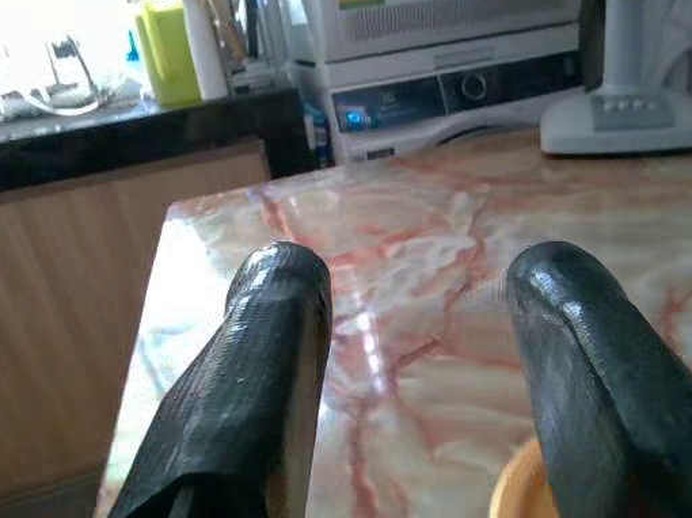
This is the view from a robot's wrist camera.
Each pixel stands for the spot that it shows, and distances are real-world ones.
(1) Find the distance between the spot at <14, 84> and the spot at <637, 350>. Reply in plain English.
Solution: I get 167.7 cm.
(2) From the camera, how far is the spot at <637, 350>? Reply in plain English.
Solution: Roughly 6.7 cm from the viewpoint.
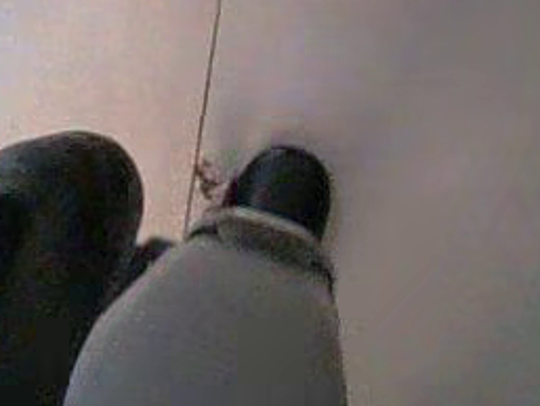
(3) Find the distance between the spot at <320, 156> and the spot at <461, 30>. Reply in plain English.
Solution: I get 13.6 cm.
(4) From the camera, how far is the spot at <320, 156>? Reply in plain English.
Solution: Roughly 62.1 cm from the viewpoint.
